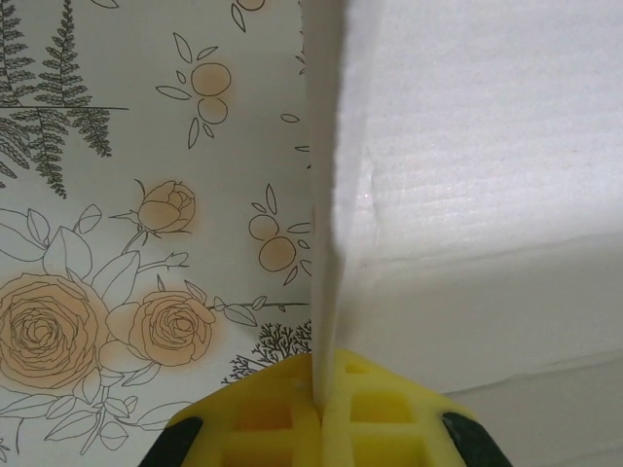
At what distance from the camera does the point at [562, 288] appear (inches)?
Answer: 4.7
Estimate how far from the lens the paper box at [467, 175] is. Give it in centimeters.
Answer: 11.4
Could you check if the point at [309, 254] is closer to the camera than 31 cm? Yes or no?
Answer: yes
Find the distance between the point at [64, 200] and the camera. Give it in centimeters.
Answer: 12.2
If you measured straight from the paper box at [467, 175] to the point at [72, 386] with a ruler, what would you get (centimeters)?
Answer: 14.4
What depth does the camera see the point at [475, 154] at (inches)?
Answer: 4.4
